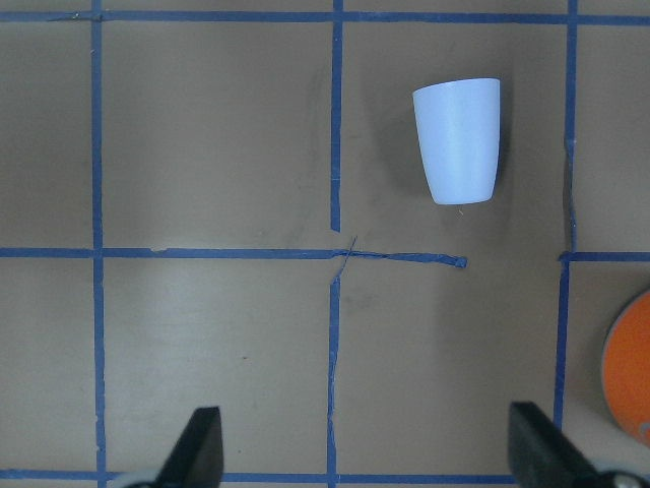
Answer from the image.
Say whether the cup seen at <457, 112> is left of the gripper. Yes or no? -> no
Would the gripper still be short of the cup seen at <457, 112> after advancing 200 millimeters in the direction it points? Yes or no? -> yes
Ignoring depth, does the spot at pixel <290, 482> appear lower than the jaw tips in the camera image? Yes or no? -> yes
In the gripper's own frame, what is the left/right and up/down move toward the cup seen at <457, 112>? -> right: 100 millimeters and up: 147 millimeters
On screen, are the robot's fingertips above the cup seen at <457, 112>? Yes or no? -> no
